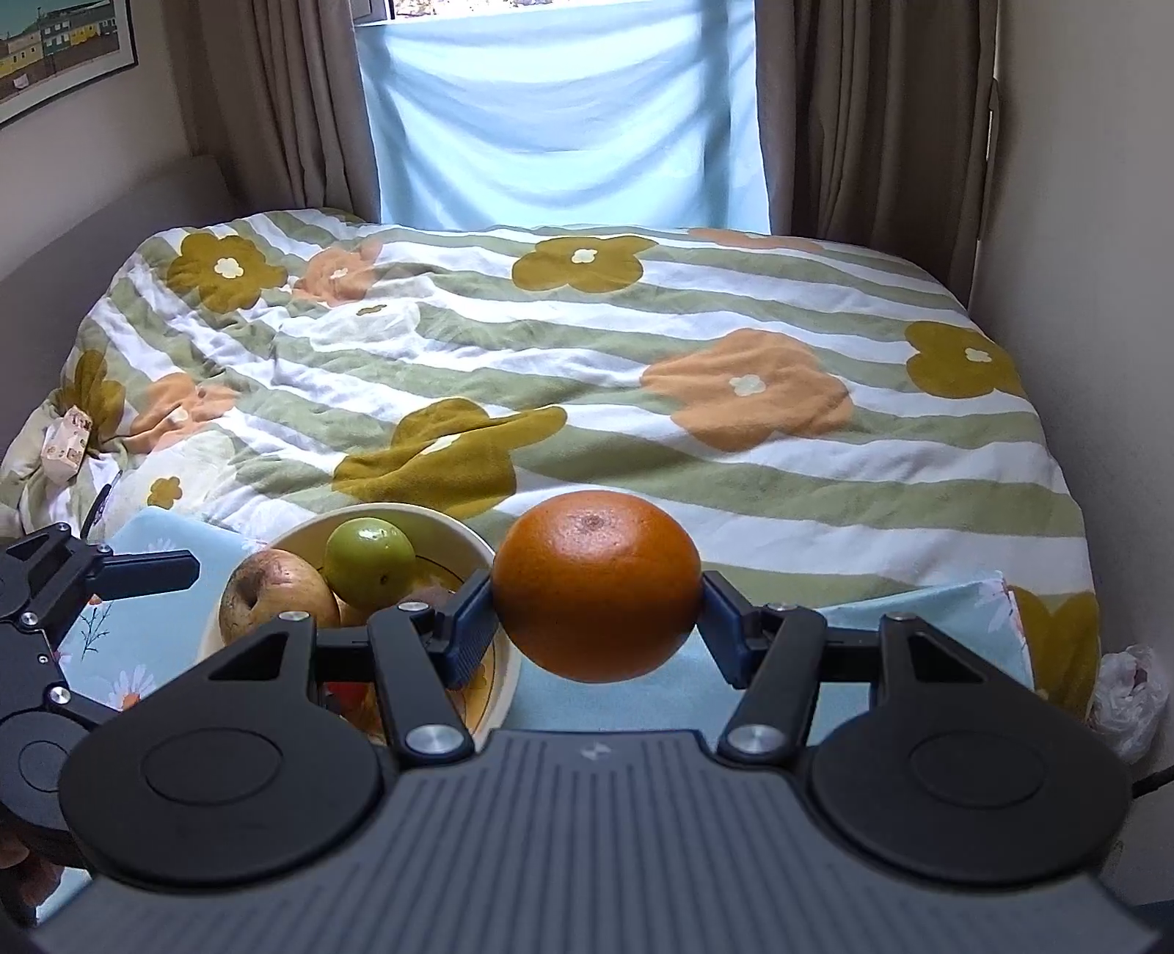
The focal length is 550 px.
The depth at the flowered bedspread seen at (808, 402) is 68 centimeters.
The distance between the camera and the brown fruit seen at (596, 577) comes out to 12 centimeters.
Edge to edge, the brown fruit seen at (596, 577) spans 5 centimeters.
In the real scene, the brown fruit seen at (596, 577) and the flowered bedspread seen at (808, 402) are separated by 64 centimeters, point to point.
